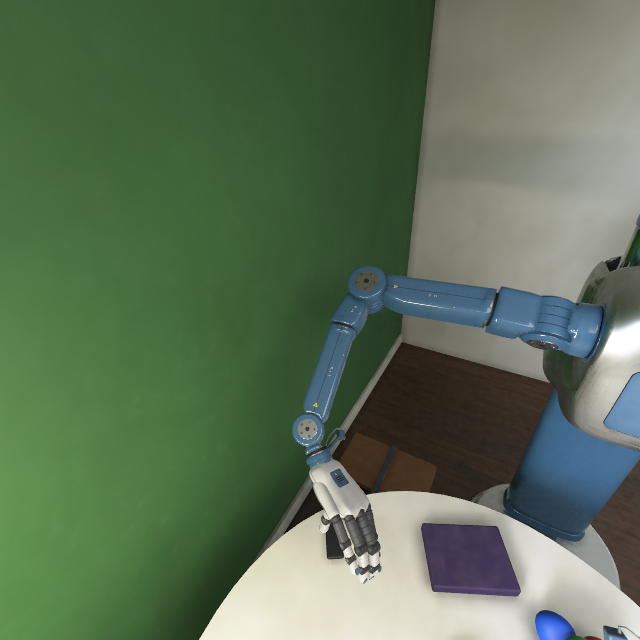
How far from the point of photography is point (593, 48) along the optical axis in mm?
1581

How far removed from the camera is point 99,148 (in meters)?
0.585

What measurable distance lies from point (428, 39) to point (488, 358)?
2154mm

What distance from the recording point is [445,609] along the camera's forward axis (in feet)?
2.779

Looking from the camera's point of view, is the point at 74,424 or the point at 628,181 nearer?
the point at 74,424

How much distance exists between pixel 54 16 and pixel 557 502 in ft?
6.248

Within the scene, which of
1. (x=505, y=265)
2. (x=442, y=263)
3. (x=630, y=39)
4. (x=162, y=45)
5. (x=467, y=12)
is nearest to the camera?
(x=162, y=45)

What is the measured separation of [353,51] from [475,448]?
213.0 cm

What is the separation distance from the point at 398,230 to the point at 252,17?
154.5 cm

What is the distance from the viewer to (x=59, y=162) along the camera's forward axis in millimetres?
541

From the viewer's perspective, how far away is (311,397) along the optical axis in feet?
2.786

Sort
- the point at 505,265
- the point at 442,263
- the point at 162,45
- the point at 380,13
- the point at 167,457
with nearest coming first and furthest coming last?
the point at 162,45, the point at 167,457, the point at 380,13, the point at 505,265, the point at 442,263

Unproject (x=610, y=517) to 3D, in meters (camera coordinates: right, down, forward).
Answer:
(1.470, 0.999, 1.679)

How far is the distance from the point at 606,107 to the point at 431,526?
2108 mm

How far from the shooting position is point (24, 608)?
0.664 metres

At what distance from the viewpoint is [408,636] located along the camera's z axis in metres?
0.807

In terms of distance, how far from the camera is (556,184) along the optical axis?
1898 millimetres

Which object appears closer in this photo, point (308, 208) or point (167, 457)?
point (167, 457)

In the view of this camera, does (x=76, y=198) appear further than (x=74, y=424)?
No

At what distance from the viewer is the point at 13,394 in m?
0.562

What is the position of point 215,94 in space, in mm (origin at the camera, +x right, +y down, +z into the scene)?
(-239, -516, 760)

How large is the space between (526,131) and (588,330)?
1633 millimetres

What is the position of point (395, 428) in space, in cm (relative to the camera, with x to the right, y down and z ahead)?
(50.1, 71.9, 220.0)
